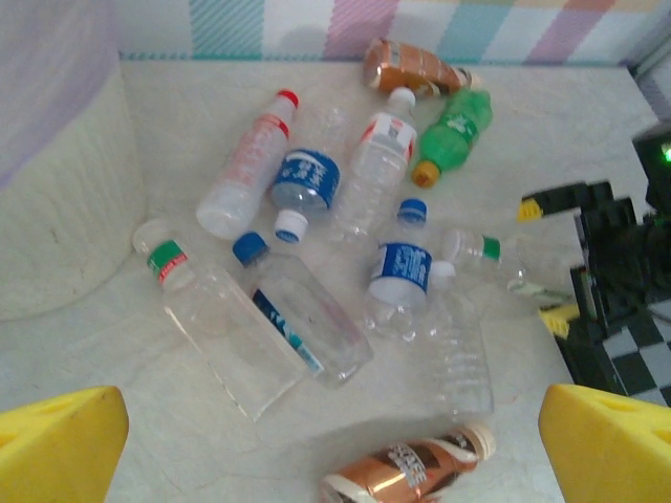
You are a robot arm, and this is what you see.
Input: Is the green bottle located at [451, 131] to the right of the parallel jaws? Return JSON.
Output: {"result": true}
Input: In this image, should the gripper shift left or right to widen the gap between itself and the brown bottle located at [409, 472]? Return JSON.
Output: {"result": "left"}
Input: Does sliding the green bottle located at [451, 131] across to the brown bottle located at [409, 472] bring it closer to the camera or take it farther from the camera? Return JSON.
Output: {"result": "closer"}
